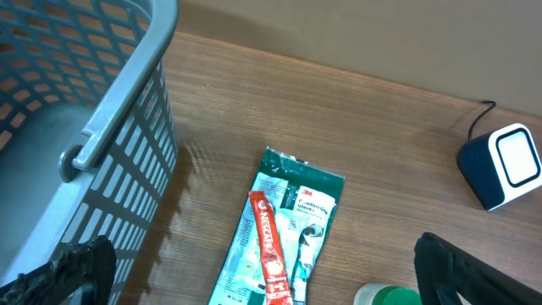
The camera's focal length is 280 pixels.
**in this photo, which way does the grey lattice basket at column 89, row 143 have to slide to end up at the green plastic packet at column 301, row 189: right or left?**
right

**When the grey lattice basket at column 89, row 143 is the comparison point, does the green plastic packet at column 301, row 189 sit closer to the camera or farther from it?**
farther

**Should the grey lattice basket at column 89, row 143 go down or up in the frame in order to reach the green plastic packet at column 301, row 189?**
down

